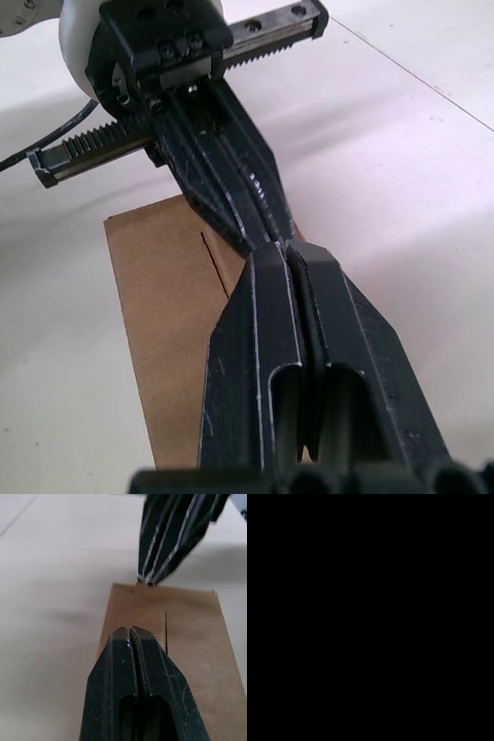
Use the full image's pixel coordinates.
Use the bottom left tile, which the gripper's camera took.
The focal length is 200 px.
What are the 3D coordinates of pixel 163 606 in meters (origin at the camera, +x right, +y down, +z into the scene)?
(0.023, -0.006, 0.119)

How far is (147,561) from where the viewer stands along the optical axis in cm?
9.7

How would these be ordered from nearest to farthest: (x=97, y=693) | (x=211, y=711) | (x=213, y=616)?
(x=97, y=693)
(x=211, y=711)
(x=213, y=616)

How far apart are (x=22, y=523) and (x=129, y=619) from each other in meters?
0.298

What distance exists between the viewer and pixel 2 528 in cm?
29.7

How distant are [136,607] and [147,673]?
2.33 inches

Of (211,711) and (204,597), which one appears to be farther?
(204,597)

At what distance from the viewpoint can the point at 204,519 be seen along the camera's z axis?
0.093 meters

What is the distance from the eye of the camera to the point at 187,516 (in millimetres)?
91

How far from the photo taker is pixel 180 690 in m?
0.061

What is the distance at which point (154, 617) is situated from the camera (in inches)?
4.44

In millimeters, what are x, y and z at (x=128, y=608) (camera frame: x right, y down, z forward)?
(3, -6, 117)

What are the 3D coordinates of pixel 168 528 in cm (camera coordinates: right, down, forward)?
(2.0, -4.0, 9.3)

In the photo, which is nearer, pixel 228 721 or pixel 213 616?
pixel 228 721

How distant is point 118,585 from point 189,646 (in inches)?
2.20

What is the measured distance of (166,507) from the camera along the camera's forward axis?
9.6cm

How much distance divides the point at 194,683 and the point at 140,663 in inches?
1.61

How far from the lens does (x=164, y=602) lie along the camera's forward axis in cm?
12.2

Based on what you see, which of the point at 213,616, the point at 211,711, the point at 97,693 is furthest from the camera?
the point at 213,616

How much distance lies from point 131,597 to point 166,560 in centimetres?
3.6

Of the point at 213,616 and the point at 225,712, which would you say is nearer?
the point at 225,712

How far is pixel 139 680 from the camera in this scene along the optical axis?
6.3 cm

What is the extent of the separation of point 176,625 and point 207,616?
0.92 inches
